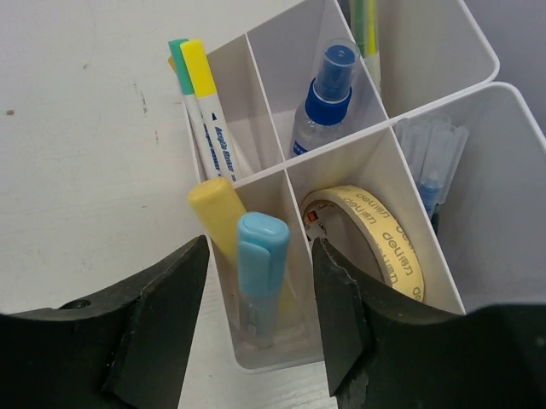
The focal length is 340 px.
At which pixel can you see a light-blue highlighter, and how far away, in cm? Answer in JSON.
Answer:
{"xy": [261, 281], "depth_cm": 14.5}

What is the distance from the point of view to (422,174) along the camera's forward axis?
159mm

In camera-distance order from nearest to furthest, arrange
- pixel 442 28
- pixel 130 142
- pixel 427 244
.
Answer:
pixel 427 244 → pixel 442 28 → pixel 130 142

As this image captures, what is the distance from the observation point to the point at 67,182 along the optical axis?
0.263 meters

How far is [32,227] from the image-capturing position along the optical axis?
0.821 ft

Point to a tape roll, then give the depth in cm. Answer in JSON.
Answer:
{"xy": [374, 233], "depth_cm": 16.1}

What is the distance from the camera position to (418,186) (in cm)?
16.3

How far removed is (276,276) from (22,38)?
1.117 ft

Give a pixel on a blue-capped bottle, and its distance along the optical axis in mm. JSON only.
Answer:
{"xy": [324, 94], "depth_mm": 163}

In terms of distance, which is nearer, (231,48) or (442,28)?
(442,28)

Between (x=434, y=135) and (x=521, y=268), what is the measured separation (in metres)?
0.073

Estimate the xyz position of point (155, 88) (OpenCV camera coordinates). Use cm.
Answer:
(-10.5, -10.8, 29.5)

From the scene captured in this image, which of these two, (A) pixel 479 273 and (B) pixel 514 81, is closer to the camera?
(A) pixel 479 273

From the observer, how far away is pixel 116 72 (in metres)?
0.299

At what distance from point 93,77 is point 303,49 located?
19.6 centimetres

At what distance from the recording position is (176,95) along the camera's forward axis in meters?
0.294

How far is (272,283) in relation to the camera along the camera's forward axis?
0.146 m

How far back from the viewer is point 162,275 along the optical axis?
0.321 ft

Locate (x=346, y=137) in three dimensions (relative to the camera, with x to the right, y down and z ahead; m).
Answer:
(0.036, -0.036, 0.165)

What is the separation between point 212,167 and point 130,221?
0.284 ft

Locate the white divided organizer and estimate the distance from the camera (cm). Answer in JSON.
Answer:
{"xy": [340, 154], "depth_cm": 17.2}
